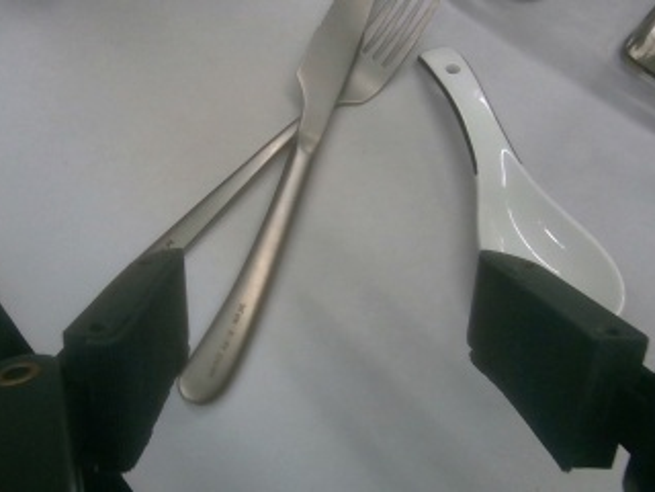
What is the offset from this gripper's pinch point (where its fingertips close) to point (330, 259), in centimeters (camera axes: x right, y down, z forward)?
(0.2, -0.1, 6.5)

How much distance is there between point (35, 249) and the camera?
0.577ft

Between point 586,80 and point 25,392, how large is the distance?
232 millimetres

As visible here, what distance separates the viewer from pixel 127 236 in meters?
0.178

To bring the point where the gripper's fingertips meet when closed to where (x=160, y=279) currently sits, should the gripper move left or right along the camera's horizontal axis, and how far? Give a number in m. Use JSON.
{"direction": "left", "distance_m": 0.030}

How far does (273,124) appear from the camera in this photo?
19.6cm

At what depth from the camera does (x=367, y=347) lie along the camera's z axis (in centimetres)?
16.7

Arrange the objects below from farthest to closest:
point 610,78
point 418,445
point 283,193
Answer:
point 610,78 > point 283,193 > point 418,445

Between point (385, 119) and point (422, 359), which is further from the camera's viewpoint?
point (385, 119)

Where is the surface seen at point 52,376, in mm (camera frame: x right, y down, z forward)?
(-39, 19, 60)

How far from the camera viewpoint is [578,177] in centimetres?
19.0

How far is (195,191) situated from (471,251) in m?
0.115

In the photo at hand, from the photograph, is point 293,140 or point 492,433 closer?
point 492,433

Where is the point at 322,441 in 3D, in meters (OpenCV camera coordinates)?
(-0.002, 0.069, 0.157)

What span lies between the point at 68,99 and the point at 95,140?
1.10 inches

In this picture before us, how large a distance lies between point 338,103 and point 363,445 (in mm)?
138

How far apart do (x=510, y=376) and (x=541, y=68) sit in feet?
0.555

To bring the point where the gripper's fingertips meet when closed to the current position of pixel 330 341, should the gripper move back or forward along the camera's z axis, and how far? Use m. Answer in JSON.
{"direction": "forward", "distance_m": 0.055}

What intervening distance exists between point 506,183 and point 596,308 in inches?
4.26

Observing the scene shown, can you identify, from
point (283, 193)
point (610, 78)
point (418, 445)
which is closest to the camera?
point (418, 445)

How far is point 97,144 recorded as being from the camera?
19.1 cm

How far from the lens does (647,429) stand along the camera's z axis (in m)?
0.064

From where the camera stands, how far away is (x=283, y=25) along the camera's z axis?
21.2 centimetres

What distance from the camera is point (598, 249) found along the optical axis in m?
0.165

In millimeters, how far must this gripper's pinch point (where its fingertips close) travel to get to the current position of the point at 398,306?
68

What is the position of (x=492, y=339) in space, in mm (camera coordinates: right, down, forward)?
(33, 19, 92)
